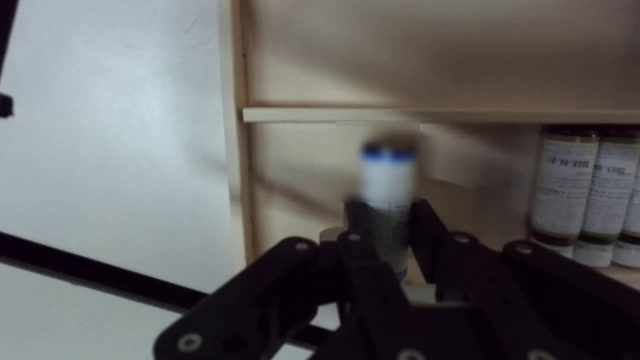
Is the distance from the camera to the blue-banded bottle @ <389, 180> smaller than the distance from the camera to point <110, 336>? yes
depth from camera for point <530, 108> 20 centimetres
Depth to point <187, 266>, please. 22 centimetres
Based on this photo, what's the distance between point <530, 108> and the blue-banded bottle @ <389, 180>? 10 centimetres
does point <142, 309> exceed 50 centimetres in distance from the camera no
